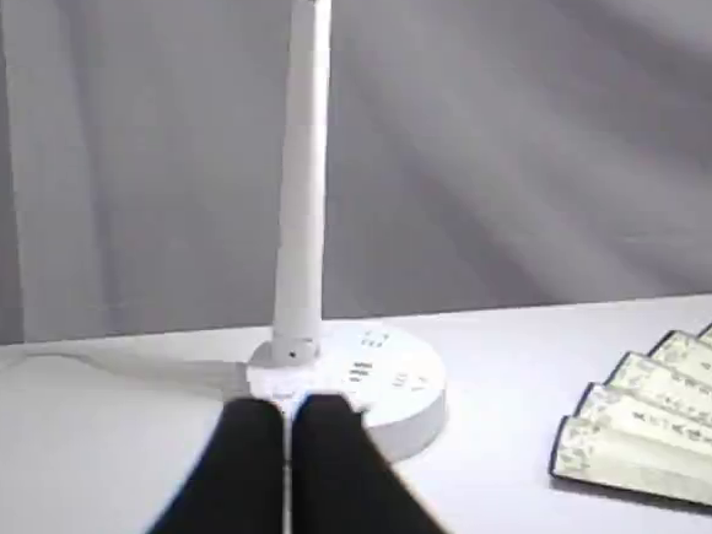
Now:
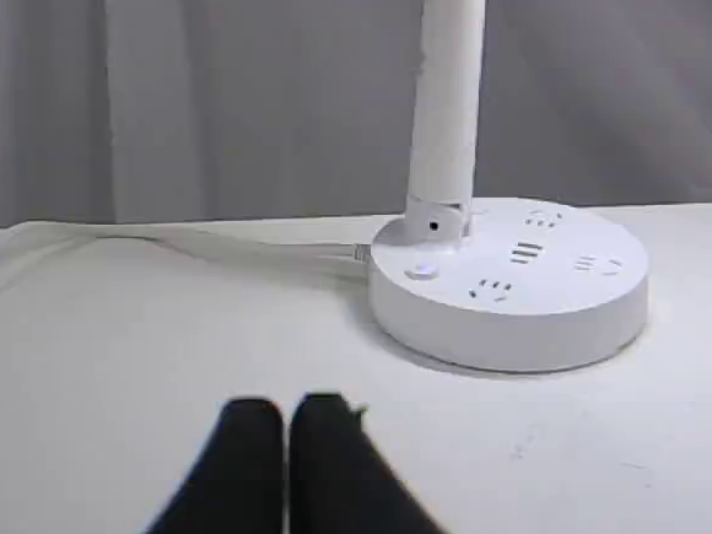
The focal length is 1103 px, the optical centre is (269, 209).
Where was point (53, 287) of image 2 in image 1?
[0, 405]
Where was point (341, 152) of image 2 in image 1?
[223, 217]
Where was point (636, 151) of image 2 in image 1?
[475, 208]
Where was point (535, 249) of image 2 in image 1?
[366, 368]
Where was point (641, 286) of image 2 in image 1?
[440, 398]
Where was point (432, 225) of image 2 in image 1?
[291, 354]
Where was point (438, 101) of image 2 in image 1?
[293, 267]
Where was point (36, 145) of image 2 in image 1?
out of view
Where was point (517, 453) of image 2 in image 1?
out of view
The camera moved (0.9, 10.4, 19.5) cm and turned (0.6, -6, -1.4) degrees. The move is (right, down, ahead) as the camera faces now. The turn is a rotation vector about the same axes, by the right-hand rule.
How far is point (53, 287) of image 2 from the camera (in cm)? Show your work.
In image 1: (0, 405)
Lens distortion: small
With the camera's turn undone = (0, 405) rotated by (-0.6, 6, 1.4) degrees = (115, 408)
Disparity in y = 408 - 287 = 121 px
Pixels from centre = 408 - 209 = 199 px
Depth = (focal length * move down - pixels from centre * move ahead) / disparity = (1103 * 10.4 - 199 * 19.5) / 121 = (11471.2 - 3880.5) / 121 = 7590.7 / 121 = 62.7 cm
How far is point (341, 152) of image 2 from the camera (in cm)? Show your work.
In image 1: (223, 217)
Lens distortion: small
With the camera's turn undone = (223, 217) rotated by (-0.6, 6, 1.4) degrees = (338, 229)
Disparity in y = 229 - 152 = 77 px
Pixels from centre = 229 - 209 = 20 px
Depth = (focal length * move down - pixels from centre * move ahead) / disparity = (1103 * 10.4 - 20 * 19.5) / 77 = (11471.2 - 390) / 77 = 11081.2 / 77 = 143.9 cm
